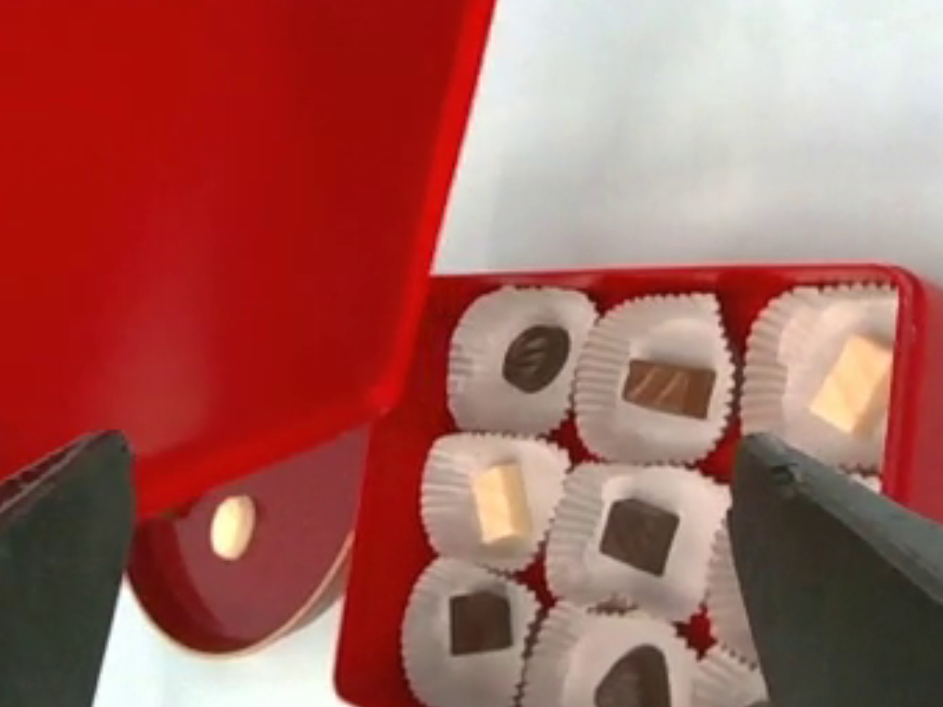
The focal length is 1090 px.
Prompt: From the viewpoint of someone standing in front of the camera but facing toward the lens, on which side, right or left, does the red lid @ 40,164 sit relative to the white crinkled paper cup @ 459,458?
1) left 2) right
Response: 2

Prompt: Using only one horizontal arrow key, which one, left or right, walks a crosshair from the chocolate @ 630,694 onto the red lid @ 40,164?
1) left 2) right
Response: 1

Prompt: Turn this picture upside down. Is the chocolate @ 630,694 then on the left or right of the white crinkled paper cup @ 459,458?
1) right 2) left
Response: 2

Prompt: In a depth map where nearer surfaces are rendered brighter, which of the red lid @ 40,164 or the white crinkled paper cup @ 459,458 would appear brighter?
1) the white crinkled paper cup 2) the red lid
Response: 2

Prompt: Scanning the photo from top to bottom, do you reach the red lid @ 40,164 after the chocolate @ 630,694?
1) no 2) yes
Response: 1

